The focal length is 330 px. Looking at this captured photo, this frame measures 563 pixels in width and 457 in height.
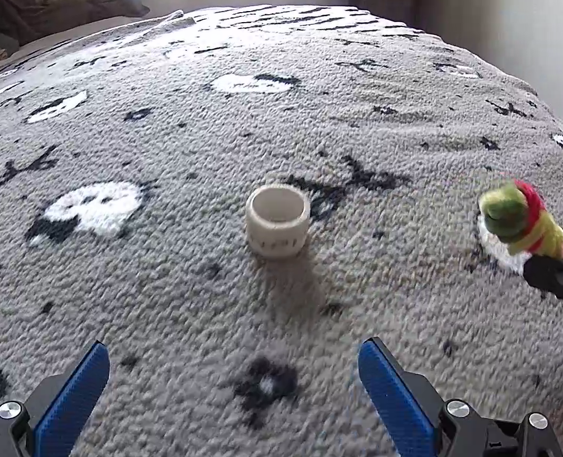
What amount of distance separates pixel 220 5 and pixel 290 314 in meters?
1.443

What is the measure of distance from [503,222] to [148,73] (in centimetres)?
42.6

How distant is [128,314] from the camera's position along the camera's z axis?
145 millimetres

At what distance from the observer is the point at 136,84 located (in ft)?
1.148

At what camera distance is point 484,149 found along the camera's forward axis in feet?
0.922

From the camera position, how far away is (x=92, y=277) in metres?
0.159

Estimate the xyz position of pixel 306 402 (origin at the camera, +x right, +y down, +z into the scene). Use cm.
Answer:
(1.2, 7.2, 12.2)

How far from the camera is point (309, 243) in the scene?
0.182 metres

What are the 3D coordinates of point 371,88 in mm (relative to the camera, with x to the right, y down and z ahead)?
(110, -166, 353)

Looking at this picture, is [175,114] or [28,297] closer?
[28,297]

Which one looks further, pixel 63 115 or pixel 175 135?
pixel 63 115

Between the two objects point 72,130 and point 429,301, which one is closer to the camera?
point 429,301

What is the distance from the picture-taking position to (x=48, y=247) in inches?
6.81

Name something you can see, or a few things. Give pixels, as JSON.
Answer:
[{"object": "small white ring-shaped roll", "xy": [278, 220]}]

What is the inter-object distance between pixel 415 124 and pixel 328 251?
202mm

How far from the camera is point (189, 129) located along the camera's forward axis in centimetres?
26.9

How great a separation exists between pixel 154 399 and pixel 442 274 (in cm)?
16.5

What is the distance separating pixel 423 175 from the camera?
0.235 meters
